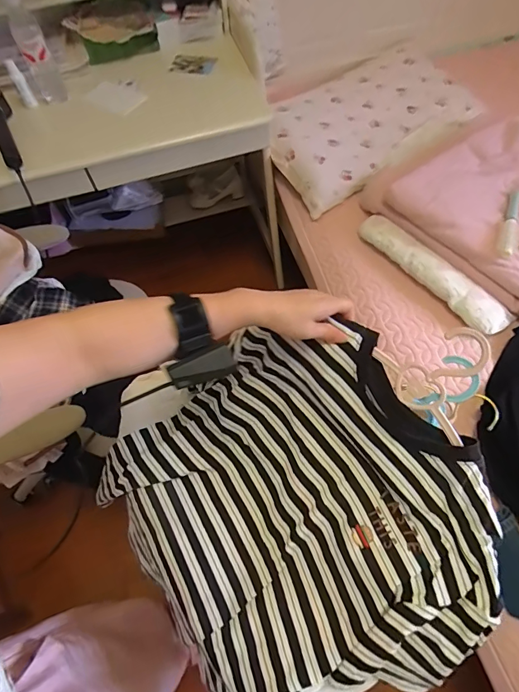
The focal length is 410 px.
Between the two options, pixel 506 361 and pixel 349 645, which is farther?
pixel 506 361

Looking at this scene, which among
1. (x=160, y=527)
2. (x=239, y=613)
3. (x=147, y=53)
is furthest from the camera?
(x=147, y=53)

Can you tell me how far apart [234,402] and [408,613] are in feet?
1.035

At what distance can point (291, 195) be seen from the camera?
121.8cm

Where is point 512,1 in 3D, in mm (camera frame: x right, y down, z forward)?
(915, -1249, 1464)

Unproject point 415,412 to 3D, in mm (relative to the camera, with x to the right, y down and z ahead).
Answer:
(175, 74, 461)

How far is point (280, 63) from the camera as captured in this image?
1.310 m

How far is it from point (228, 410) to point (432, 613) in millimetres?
330

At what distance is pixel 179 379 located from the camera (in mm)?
417

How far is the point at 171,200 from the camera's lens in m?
1.536

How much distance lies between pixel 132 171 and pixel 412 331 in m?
0.768

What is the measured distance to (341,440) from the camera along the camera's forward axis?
0.515 m

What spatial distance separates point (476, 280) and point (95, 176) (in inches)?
36.47

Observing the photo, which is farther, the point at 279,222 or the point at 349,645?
the point at 279,222

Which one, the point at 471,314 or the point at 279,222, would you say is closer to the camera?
the point at 471,314

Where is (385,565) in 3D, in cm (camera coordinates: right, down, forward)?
(14.0, 24.4, 46.0)

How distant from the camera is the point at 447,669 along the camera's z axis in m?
0.434

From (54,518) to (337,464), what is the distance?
3.722 ft

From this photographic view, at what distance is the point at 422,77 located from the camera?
1.267m

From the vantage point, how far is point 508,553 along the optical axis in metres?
0.717

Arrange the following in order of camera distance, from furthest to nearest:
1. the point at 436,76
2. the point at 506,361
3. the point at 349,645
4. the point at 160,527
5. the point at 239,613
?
1. the point at 436,76
2. the point at 506,361
3. the point at 160,527
4. the point at 239,613
5. the point at 349,645

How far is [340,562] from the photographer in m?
0.481

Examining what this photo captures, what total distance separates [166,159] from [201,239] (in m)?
0.684
